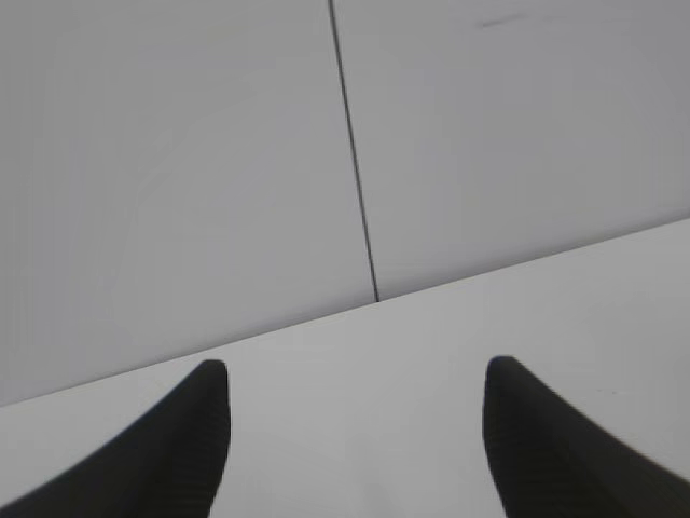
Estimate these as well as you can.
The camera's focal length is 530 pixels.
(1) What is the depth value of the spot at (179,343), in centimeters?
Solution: Somewhere near 49.0 cm.
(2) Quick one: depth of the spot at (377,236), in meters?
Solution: The spot at (377,236) sits about 0.489 m away.
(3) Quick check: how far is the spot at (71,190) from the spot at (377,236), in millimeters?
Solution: About 255 mm apart.
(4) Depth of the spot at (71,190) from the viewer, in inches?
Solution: It's about 16.1 in away.
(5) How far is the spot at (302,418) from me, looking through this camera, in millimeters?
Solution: About 382 mm.
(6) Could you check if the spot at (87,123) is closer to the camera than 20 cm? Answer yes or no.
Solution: No
